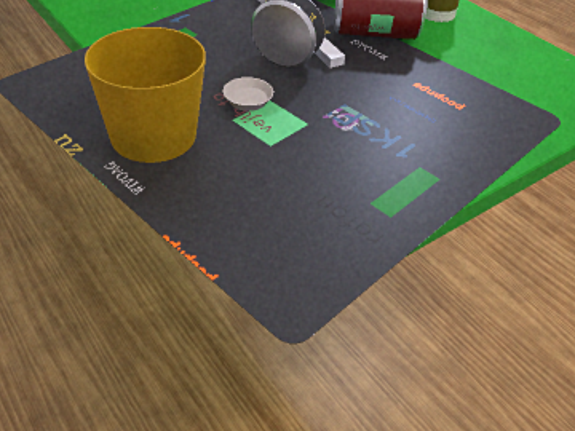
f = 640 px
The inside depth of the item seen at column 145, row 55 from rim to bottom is 4 inches.
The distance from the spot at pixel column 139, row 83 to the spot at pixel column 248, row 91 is 5 inches.
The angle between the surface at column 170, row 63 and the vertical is 7°.
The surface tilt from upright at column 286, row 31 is 0°.
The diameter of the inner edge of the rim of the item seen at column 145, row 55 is 4 inches.
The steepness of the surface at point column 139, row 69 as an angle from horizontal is 83°.
